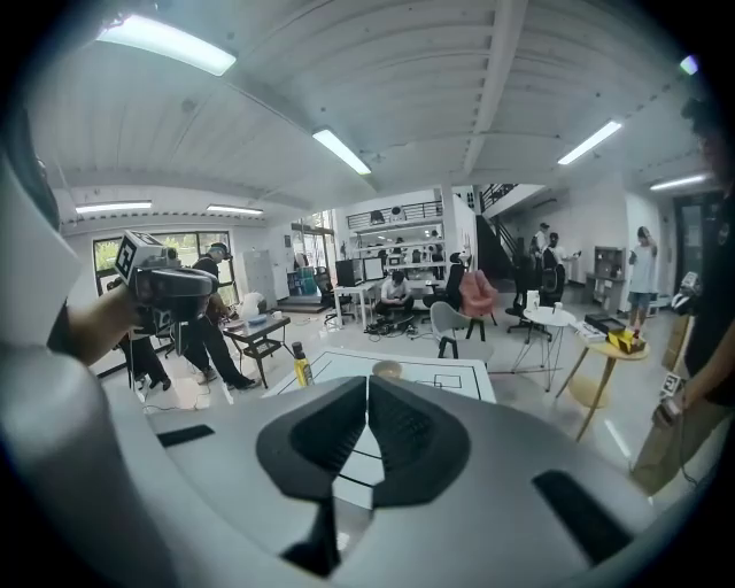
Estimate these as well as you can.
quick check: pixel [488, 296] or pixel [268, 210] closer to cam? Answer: pixel [488, 296]
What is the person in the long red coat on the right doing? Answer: Nobody on the right is in a long red coat; the person standing at the back there wears a light-coloured top and shorts.
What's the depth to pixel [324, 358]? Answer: approximately 0.82 m
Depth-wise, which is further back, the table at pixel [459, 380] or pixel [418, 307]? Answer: pixel [418, 307]
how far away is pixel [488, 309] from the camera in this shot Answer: approximately 2.39 m
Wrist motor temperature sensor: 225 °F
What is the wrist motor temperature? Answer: The wrist motor temperature is 225 °F.
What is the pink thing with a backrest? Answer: A chair.
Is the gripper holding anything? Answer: No, the gripper's jaws are not holding anything.
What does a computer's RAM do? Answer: RAM temporarily stores the data and programs a computer is currently using.
